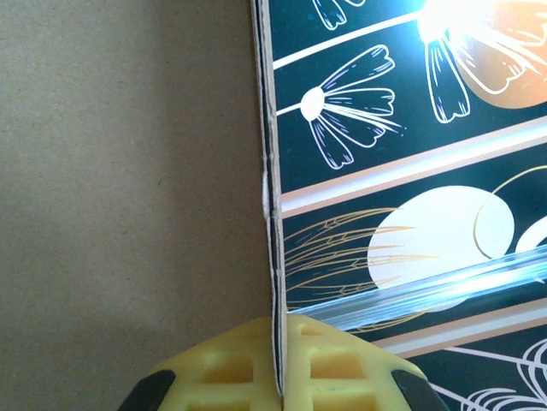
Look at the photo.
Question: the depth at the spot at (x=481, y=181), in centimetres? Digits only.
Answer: 51.4

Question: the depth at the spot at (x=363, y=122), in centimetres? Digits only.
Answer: 44.9

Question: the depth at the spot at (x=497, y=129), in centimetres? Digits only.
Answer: 46.8

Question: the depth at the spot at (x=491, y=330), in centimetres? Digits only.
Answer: 54.8

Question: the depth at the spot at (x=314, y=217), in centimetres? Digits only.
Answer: 52.8

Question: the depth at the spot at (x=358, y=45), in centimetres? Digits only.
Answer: 39.7

